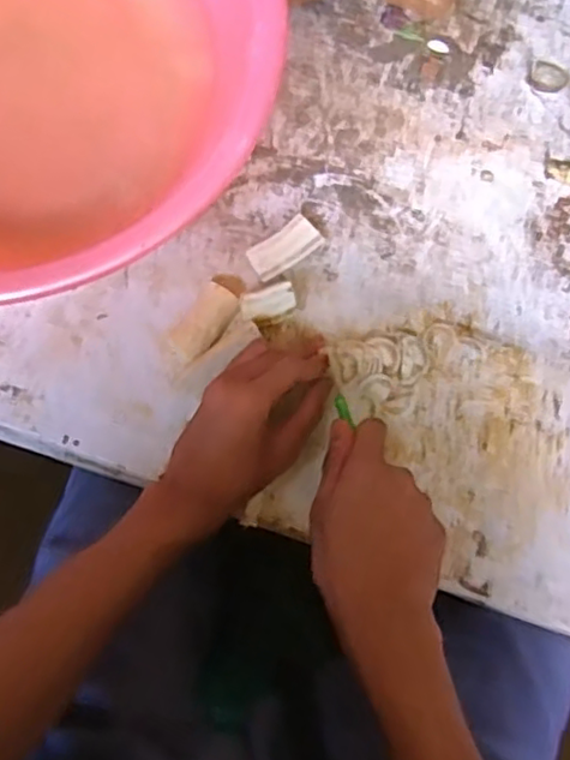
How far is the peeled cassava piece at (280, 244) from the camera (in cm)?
57.7
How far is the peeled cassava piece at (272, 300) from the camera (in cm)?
55.2
